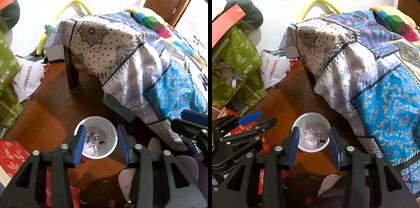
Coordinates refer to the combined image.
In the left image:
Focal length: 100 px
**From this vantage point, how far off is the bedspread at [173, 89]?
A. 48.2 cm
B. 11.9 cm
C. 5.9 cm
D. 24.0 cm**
D.

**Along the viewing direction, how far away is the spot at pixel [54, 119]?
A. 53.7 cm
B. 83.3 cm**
A.

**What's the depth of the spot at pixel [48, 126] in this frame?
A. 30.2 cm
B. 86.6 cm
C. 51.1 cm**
C.

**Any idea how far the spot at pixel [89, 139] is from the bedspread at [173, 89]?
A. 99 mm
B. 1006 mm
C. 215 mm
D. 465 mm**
D.

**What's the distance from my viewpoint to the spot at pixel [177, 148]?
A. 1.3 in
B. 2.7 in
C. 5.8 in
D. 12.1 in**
D.

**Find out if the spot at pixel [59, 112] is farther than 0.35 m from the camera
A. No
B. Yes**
B.

